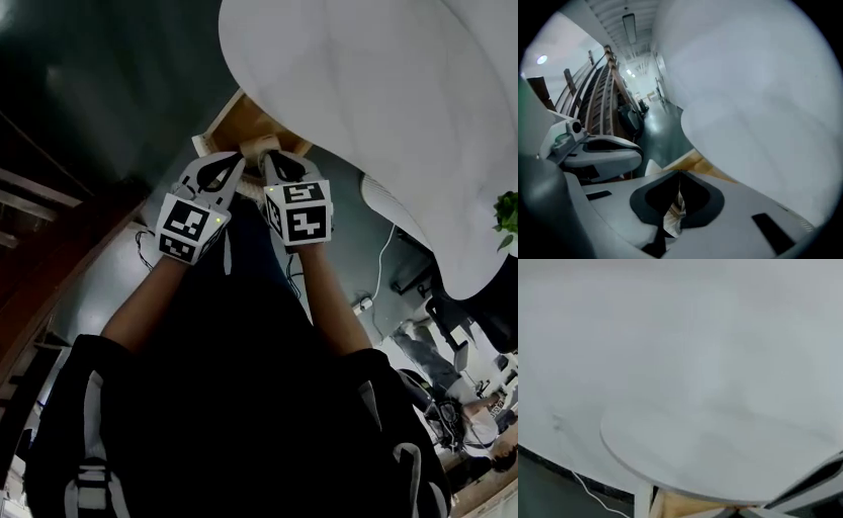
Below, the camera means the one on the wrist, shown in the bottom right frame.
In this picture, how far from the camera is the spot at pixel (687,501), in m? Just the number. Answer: 0.373
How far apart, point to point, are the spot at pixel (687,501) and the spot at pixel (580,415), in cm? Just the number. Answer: 89.8
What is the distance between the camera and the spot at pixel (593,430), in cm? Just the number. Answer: 100.5
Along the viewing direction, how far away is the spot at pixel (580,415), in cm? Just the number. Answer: 102.7
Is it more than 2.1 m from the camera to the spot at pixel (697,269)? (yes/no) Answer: no
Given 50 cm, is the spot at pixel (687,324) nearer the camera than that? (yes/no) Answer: no
